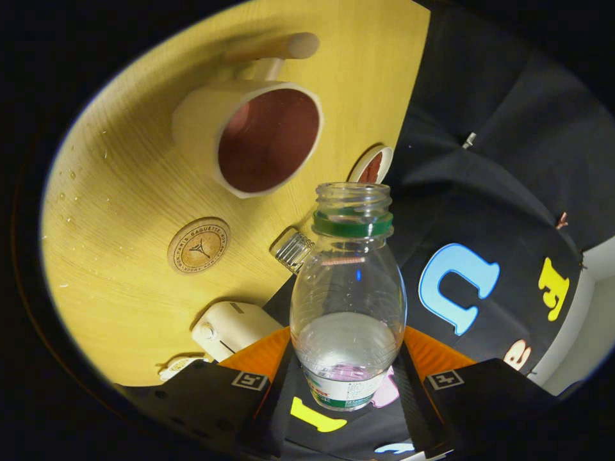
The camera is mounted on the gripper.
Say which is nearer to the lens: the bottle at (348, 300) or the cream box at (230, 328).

The bottle

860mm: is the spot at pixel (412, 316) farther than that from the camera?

No

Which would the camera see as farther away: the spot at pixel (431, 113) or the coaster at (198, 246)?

The spot at pixel (431, 113)

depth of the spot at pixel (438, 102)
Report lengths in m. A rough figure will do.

0.67m

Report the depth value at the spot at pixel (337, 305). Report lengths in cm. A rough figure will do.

8cm

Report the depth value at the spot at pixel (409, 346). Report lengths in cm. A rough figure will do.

9cm

